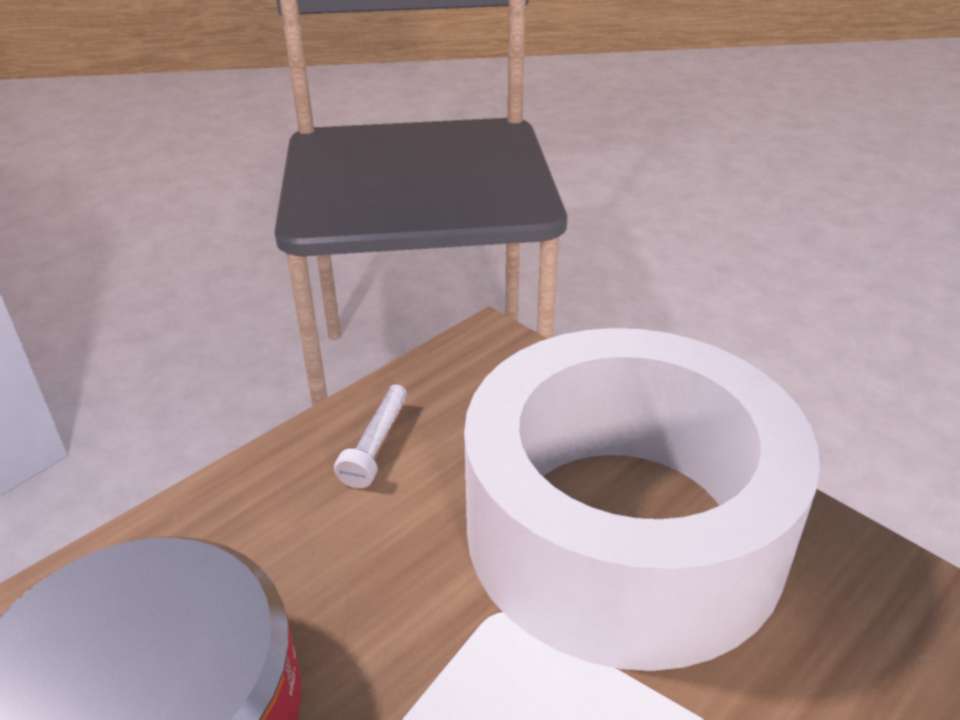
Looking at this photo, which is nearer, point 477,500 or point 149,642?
point 149,642

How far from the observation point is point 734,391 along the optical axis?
28.9 cm

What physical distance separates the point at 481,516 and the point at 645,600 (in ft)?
0.183

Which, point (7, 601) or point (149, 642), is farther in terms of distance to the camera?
point (7, 601)

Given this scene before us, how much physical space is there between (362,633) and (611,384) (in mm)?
122

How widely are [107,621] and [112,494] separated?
1.360 m

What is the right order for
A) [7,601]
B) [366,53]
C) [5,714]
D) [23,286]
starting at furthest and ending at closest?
[366,53] > [23,286] > [7,601] > [5,714]

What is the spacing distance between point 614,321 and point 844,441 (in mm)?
533

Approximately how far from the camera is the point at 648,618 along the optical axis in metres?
0.245

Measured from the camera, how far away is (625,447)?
1.087 feet

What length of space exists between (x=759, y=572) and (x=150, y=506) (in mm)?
212

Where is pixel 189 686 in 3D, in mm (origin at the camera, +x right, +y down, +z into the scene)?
(-74, 83, 219)

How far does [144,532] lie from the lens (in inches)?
12.03

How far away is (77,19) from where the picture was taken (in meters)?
2.996

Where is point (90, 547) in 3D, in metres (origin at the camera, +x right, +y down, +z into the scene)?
(-0.136, 0.065, 0.300)

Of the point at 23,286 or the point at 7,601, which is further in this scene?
the point at 23,286

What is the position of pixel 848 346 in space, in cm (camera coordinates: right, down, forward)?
(76.7, -2.8, 179.4)

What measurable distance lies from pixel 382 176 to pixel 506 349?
1.071 meters

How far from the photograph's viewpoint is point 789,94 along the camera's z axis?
2.916 meters

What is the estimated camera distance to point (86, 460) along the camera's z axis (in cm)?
154.4

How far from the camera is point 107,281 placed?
201.7 cm

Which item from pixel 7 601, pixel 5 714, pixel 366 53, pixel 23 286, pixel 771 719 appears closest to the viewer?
pixel 5 714

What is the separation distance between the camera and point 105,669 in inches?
8.79
